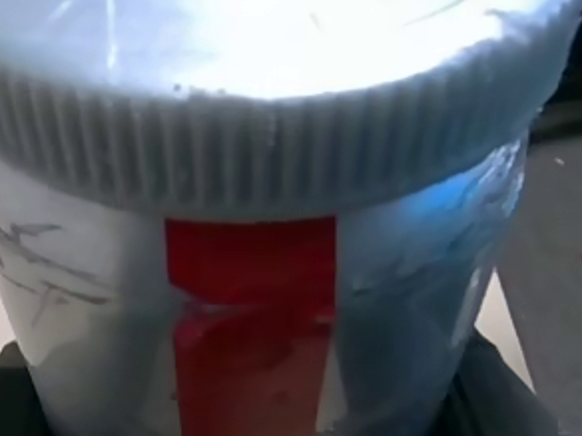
The real-world distance between point (401, 247) and point (6, 114) is approximately 0.035 m.
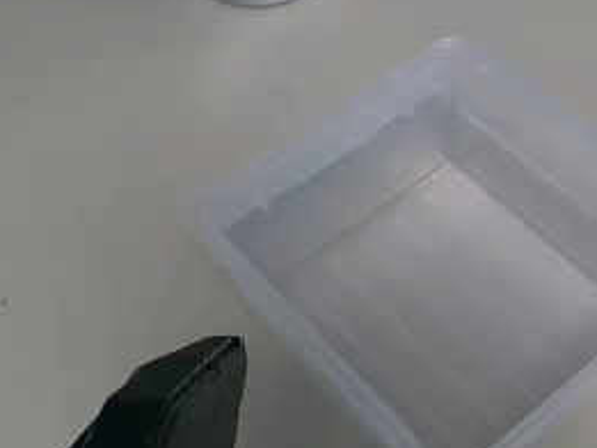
The real-world distance between point (556, 222) and point (540, 177) is approximately 0.017 m.
